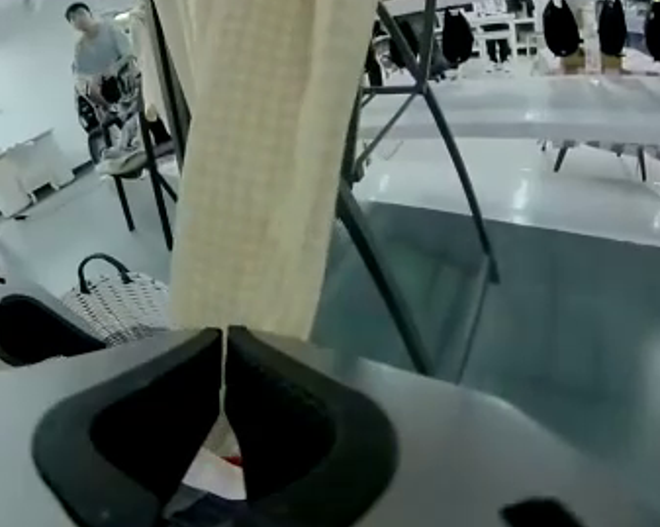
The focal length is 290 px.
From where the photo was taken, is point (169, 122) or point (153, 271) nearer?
point (169, 122)

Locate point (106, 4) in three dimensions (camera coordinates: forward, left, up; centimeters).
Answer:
(246.0, 318.6, 388.2)

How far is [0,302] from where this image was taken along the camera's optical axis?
125mm

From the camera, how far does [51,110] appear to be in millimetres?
2348

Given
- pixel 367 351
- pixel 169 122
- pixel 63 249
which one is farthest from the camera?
pixel 63 249

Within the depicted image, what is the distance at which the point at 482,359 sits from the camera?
0.71 m

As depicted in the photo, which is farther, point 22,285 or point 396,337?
point 396,337

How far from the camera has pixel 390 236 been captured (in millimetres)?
1080

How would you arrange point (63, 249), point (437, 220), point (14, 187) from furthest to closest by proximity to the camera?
point (14, 187), point (63, 249), point (437, 220)

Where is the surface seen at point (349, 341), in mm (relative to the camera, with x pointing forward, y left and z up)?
(806, -54, -202)

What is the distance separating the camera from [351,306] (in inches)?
35.01

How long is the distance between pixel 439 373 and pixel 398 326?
1.178 ft

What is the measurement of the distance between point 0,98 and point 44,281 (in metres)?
3.22

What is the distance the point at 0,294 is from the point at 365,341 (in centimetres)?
76.0

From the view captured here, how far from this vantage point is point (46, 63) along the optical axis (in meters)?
2.02

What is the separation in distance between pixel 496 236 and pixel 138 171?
4.462 ft

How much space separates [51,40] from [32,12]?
497 millimetres

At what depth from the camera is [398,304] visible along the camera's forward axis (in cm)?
41.1

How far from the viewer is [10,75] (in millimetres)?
1707

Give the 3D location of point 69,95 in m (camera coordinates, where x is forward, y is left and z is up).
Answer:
(2.464, 3.407, 2.149)

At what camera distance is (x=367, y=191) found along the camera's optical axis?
1342mm

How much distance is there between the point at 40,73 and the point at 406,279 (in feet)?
15.18

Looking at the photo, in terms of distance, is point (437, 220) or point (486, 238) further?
point (437, 220)
